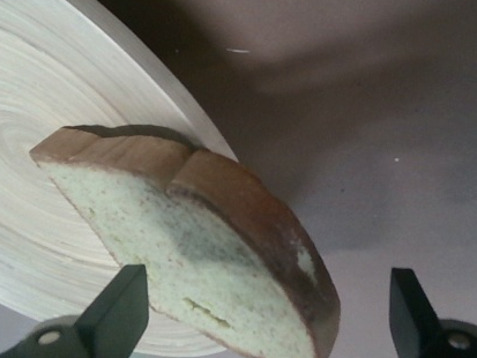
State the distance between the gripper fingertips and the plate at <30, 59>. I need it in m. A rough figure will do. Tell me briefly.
My estimate: 0.14 m.
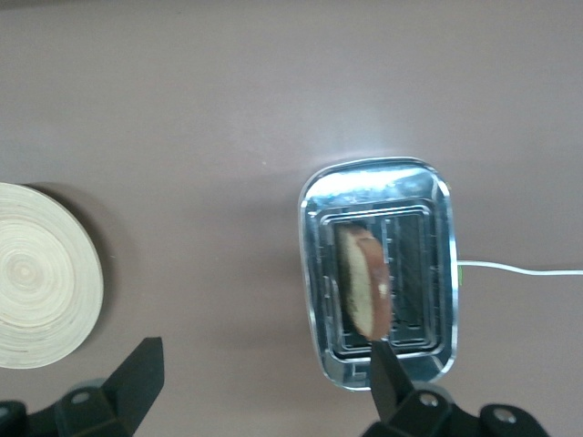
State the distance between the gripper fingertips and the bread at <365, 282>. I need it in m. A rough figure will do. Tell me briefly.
My estimate: 0.18 m.
